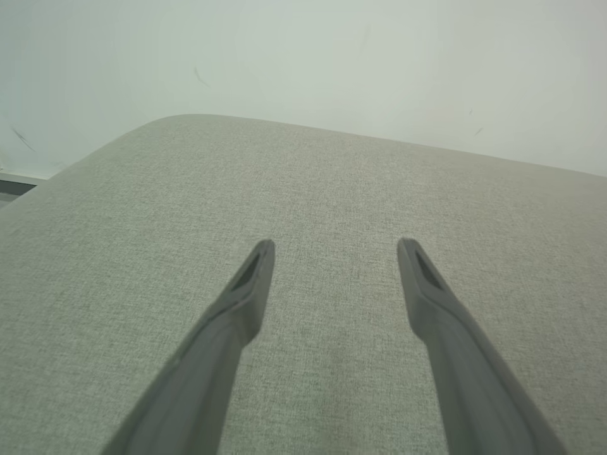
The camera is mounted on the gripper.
Of point (297, 261) and point (263, 25), the camera is closer to point (297, 261).
The segment joining point (297, 261) and point (339, 57) has a length of 51.0 cm.
Along the camera's viewing axis, point (232, 201) is 29.3 cm out.
